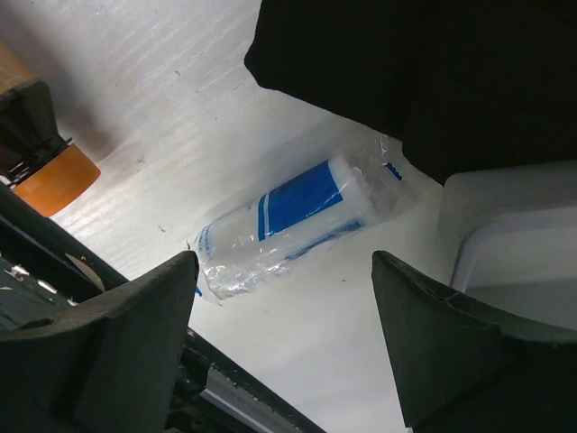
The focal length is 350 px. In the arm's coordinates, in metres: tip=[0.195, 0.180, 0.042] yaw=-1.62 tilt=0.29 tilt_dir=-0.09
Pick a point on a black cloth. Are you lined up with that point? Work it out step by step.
Black cloth: at (470, 81)
Where the gripper would land: (283, 248)
Gap right in the image ≈ 0.061 m
Gap up in the image ≈ 0.071 m
Image right, in the arm's axes = (cos(yaw), sin(yaw)) = (cos(-1.62), sin(-1.62)) = (-0.049, -0.999)
Image up, in the arm's axes = (-sin(yaw), cos(yaw)) = (0.999, -0.049)
Move = gap right × image right + gap up × image up = 0.061 × (-0.049, -0.999) + 0.071 × (0.999, -0.049) = (0.068, -0.064) m
Goal = tip + move = (0.195, 0.180) + (0.068, -0.064) = (0.263, 0.116) m
Length of the move = √(0.068² + (-0.064)²) = 0.093 m
Lined up (within 0.02 m)? 0.093 ≥ 0.02, so no
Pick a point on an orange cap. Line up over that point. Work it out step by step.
Orange cap: at (67, 176)
Where the gripper would land: (283, 248)
Gap right in the image ≈ -0.083 m
Gap up in the image ≈ 0.036 m
Image right, in the arm's axes = (cos(yaw), sin(yaw)) = (cos(-1.62), sin(-1.62)) = (-0.049, -0.999)
Image up, in the arm's axes = (-sin(yaw), cos(yaw)) = (0.999, -0.049)
Move = gap right × image right + gap up × image up = -0.083 × (-0.049, -0.999) + 0.036 × (0.999, -0.049) = (0.040, 0.081) m
Goal = tip + move = (0.195, 0.180) + (0.040, 0.081) = (0.235, 0.261) m
Length of the move = √(0.040² + 0.081²) = 0.090 m
Lined up before moving (within 0.02 m)? 0.090 ≥ 0.02, so no
